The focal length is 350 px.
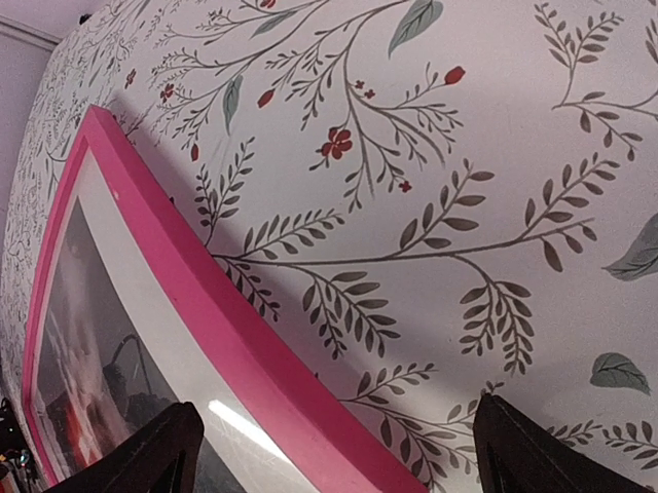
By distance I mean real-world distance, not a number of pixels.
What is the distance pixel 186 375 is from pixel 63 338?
0.192 metres

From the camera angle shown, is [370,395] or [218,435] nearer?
[370,395]

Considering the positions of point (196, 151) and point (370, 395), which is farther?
point (196, 151)

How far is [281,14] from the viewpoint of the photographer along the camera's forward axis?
0.152 meters

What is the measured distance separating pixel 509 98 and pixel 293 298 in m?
0.106

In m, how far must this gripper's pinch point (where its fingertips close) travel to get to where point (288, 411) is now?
0.021

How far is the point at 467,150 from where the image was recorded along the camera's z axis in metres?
0.106

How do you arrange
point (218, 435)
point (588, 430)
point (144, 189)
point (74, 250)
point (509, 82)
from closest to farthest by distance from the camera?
1. point (588, 430)
2. point (509, 82)
3. point (218, 435)
4. point (144, 189)
5. point (74, 250)

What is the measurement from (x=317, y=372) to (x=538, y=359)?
0.078 m

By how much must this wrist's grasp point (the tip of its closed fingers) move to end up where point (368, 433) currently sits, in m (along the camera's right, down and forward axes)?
(0.012, 0.014, 0.017)

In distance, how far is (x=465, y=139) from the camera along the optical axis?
0.348 ft

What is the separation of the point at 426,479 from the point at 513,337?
0.059m

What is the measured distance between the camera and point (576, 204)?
0.287 feet

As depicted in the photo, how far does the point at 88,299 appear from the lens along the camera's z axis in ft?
0.694

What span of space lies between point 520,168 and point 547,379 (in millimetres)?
66

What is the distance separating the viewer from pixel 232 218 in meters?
0.152

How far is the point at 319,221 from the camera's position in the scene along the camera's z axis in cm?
13.0

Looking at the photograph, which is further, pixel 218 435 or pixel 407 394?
pixel 218 435

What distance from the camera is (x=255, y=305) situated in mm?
141

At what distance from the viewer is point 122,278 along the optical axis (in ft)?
0.609

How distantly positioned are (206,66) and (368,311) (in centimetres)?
16.3

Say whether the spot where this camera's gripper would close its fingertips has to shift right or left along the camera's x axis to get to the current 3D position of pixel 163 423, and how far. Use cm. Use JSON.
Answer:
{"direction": "left", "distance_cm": 4.6}

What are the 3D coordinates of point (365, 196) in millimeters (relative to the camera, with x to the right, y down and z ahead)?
(12, -17, 122)

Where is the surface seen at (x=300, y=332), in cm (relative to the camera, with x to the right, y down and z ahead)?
(-1.2, 3.3, 13.0)

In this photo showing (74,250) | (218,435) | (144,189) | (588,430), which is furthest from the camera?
(74,250)

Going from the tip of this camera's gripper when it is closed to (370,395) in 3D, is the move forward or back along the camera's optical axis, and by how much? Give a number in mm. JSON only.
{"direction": "forward", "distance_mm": 21}

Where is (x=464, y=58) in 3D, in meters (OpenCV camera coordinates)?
(0.048, -0.067, 0.107)
